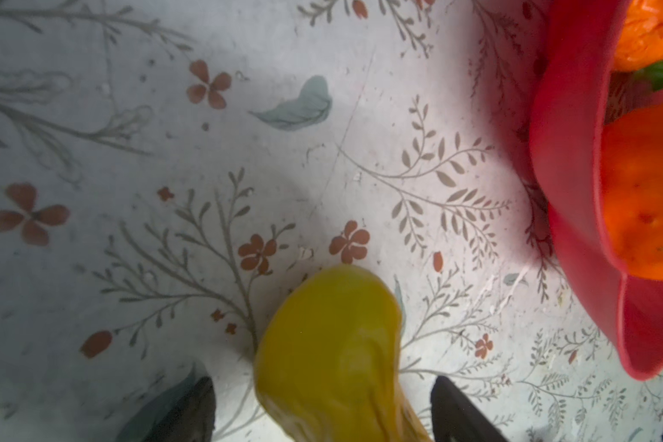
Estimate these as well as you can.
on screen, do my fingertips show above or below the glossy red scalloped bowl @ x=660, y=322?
Below

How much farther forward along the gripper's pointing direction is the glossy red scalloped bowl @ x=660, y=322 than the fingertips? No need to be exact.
Around 2 in

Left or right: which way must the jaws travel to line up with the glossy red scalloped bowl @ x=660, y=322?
Right

